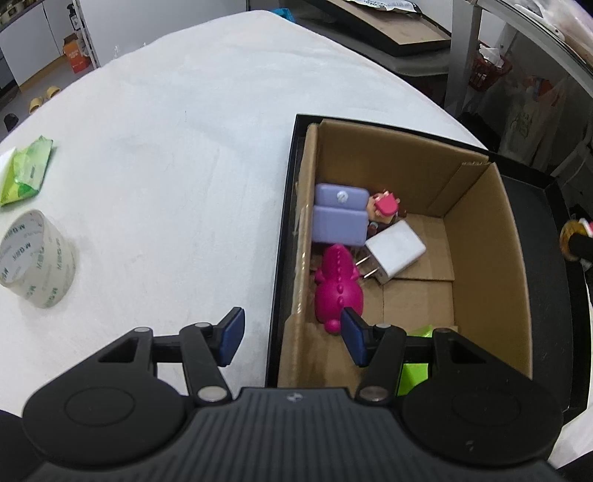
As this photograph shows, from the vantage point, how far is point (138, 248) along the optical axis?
221mm

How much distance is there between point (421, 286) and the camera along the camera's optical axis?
0.219m

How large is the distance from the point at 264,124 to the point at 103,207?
0.202 metres

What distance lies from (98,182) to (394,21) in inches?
30.86

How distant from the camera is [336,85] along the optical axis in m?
0.339

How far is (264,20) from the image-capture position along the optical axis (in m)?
0.445

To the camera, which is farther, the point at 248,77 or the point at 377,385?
the point at 248,77

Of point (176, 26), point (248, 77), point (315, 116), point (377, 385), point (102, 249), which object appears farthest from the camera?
point (176, 26)

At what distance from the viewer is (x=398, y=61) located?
438mm

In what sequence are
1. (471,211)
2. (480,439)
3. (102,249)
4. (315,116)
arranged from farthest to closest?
(315,116)
(102,249)
(471,211)
(480,439)

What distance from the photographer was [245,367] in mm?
188

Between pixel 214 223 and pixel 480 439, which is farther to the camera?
pixel 214 223

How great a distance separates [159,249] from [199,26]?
0.544 metres

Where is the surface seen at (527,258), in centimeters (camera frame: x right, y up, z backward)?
(28.3, -1.4, -24.2)

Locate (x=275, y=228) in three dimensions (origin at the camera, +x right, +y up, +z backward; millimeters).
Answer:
(-15, 16, -238)

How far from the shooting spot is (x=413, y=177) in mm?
204

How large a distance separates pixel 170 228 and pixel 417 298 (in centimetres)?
22.6

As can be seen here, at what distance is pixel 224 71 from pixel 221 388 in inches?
16.78

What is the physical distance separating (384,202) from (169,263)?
7.17 inches

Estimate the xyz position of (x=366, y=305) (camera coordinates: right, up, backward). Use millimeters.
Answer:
(59, -47, -212)

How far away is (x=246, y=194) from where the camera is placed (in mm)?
251

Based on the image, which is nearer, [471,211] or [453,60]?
[471,211]

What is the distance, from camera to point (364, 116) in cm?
31.2
